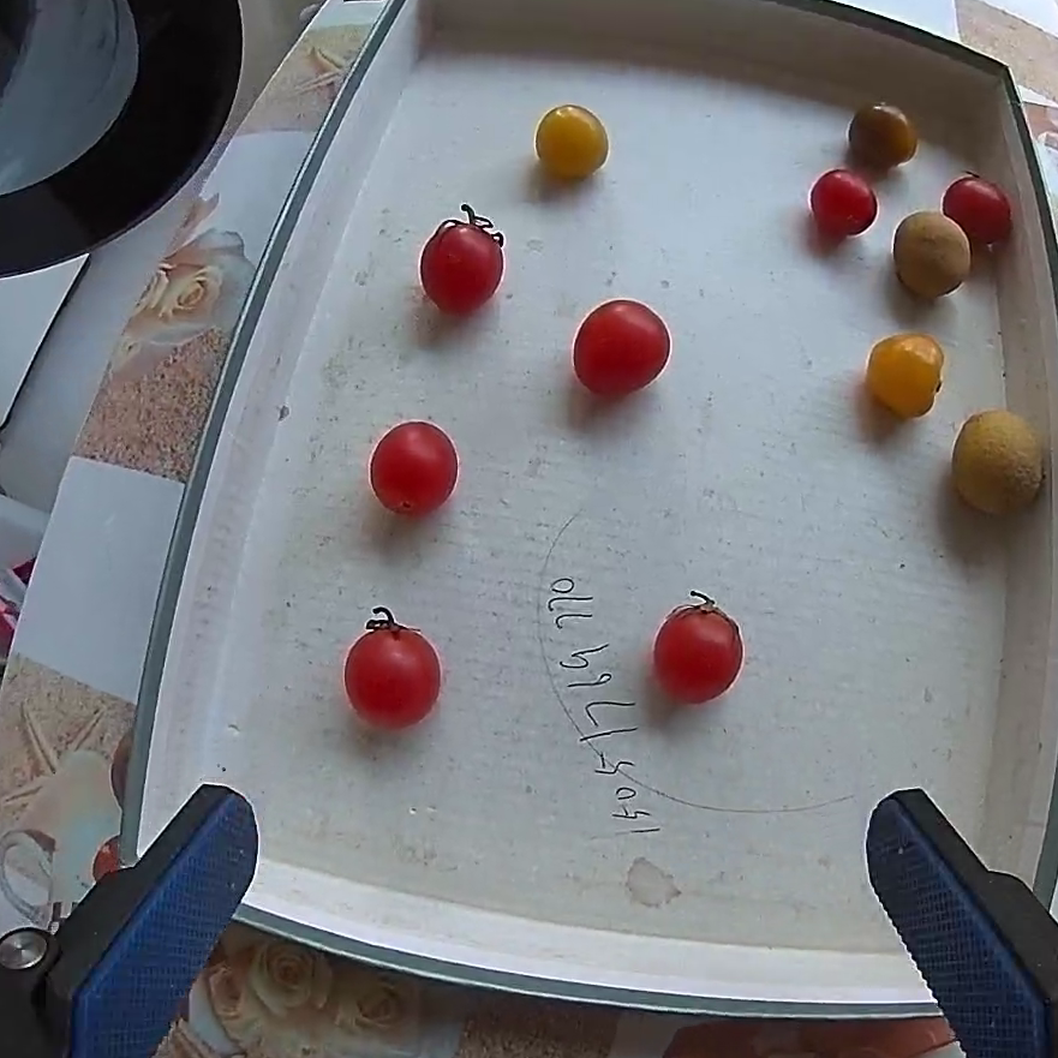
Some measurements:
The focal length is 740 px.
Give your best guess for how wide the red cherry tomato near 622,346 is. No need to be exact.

2 cm

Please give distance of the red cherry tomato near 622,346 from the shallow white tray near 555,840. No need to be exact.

12 cm

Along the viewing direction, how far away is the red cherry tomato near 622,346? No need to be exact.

17 cm

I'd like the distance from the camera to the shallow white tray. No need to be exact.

17 cm

